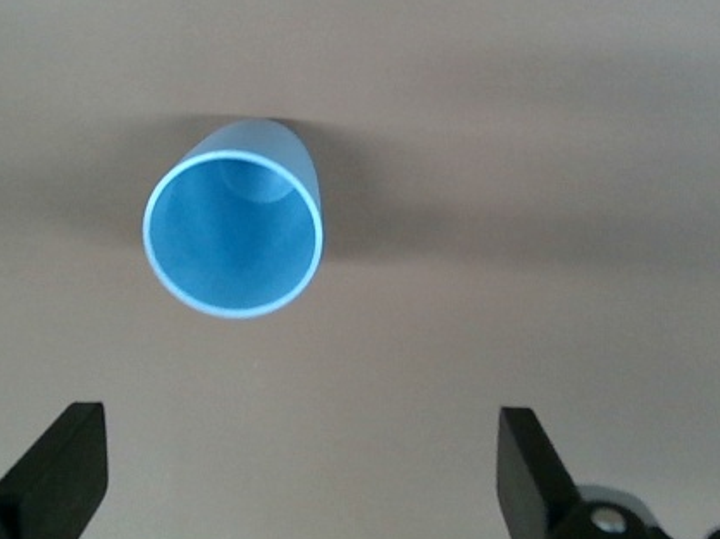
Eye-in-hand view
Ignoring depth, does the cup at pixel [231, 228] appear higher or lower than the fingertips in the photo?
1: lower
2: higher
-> 2
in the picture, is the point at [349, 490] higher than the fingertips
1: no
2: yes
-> 1
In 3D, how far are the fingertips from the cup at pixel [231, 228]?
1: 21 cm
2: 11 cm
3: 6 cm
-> 1
